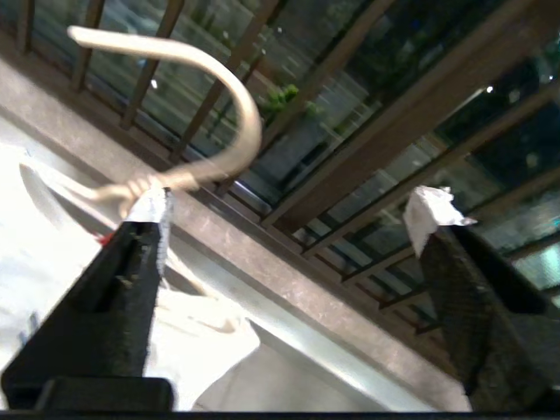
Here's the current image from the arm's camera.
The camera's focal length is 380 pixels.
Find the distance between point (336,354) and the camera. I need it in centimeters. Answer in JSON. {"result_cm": 95.6}
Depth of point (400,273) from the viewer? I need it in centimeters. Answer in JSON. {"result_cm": 88.5}
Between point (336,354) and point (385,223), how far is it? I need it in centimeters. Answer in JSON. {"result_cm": 37.4}
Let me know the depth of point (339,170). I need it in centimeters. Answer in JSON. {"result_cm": 73.2}
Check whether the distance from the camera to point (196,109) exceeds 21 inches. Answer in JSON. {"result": true}
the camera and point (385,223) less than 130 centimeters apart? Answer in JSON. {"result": true}
